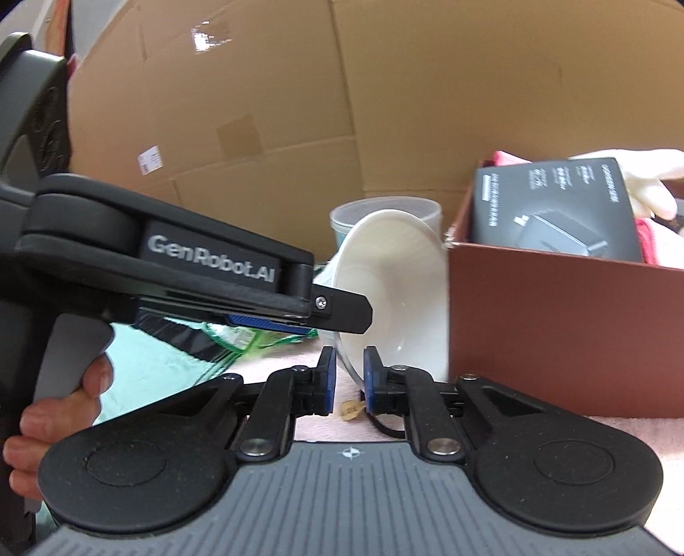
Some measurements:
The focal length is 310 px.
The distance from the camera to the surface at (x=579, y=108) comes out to 19.7 centimeters.
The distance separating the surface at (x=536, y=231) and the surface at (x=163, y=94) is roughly 52.6 centimeters.
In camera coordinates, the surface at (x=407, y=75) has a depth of 25.6 centimeters.
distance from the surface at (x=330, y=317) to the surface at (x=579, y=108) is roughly 27.6 centimeters
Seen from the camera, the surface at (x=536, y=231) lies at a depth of 14.8 centimeters.
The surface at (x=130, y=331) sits 33.6 centimeters from the camera.
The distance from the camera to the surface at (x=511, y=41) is 19.6 centimeters.
